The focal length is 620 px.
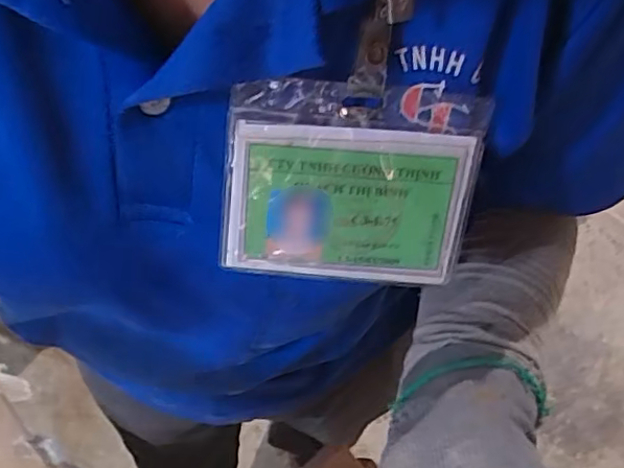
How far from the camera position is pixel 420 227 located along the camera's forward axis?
26.1 cm

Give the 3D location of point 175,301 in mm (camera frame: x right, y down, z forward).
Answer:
(-66, 32, 299)

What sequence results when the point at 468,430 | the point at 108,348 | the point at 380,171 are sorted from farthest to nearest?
the point at 108,348 > the point at 380,171 > the point at 468,430

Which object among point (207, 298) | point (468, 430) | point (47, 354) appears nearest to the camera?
point (468, 430)

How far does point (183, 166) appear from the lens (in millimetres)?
249

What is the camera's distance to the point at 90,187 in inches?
9.92

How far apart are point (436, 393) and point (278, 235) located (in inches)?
3.59

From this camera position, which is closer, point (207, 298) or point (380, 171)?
point (380, 171)

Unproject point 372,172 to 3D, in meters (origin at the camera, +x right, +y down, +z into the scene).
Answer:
(0.024, -0.025, 0.249)

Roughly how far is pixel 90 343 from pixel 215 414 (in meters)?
0.11

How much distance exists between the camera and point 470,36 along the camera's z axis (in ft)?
0.73

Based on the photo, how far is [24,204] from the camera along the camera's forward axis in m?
0.25

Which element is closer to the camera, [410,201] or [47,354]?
[410,201]

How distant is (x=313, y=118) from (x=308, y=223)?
4.3cm

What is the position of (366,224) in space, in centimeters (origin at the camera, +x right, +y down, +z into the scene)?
(2.3, -0.4, 25.9)

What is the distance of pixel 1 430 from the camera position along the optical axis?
59.8 centimetres

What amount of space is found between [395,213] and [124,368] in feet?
0.73

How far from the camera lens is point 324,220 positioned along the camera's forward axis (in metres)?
0.26

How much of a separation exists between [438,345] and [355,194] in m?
0.08

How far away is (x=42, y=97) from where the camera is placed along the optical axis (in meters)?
0.23

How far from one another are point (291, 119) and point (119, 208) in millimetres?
82

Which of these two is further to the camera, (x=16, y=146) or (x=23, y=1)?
(x=16, y=146)

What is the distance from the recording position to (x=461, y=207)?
26.0 cm
